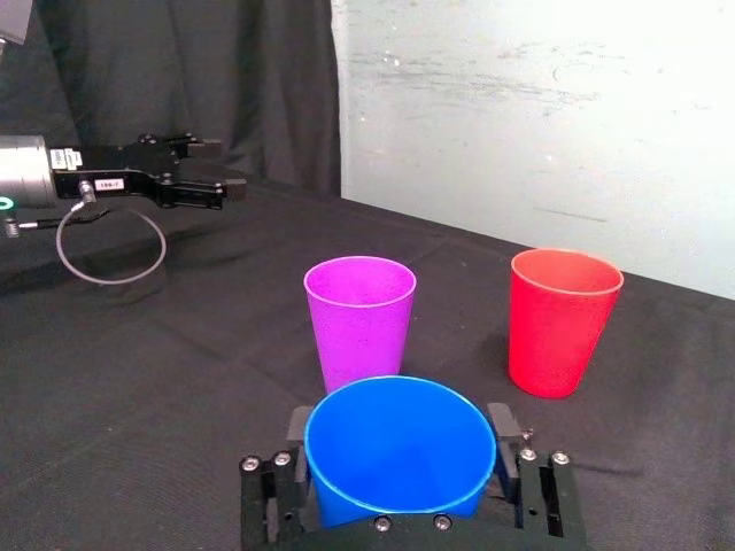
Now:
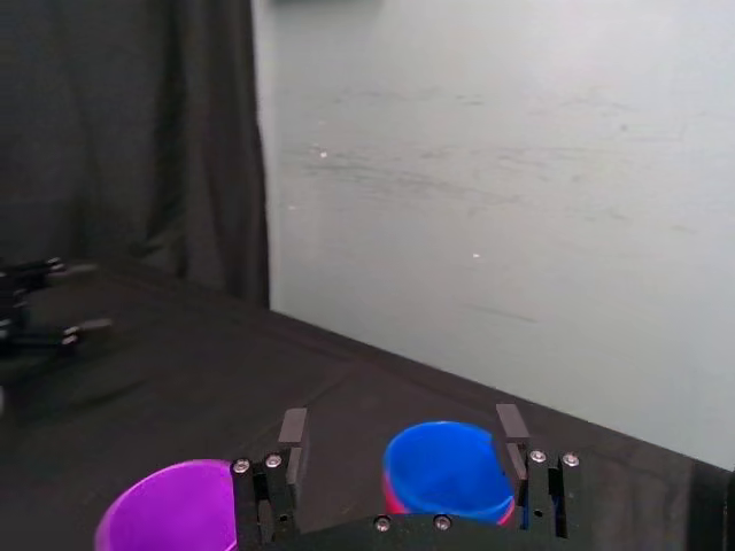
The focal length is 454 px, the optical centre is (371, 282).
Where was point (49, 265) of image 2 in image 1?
[188, 137]
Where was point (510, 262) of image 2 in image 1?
[584, 162]
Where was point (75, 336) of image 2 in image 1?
[222, 190]
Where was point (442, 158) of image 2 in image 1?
[520, 58]
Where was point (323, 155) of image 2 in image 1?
[395, 63]
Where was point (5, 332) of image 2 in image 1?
[168, 181]
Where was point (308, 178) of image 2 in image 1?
[380, 87]
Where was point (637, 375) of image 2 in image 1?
[708, 270]
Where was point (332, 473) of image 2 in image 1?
[441, 306]
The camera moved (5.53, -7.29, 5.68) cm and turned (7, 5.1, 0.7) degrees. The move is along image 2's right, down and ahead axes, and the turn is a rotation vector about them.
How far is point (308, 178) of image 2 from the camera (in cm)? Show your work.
In image 1: (380, 87)
Lens distortion: small
Without the rotation = (380, 87) rotated by (-7, -5.1, -0.7) degrees = (338, 150)
Parallax in x = 338 - 308 = 30 px
Pixels from centre = 338 - 371 = -33 px
Depth = (focal length × move right - pixels from centre × move ahead) / parallax = (454 × 5.53 - (-33) × 5.68) / 30 = (2510.62 - (-187.44)) / 30 = 2698.06 / 30 = 89.9 cm
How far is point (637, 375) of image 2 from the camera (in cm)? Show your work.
In image 1: (708, 270)
Lens distortion: small
Without the rotation = (708, 270) rotated by (-7, -5.1, -0.7) degrees = (650, 321)
Parallax in y = 321 - 375 = -54 px
Pixels from centre = 321 - 282 = 39 px
Depth = (focal length × move down - pixels from centre × move ahead) / parallax = (454 × (-7.29) - 39 × 5.68) / (-54) = (-3309.66 - 221.52) / (-54) = -3531.18 / (-54) = 65.4 cm
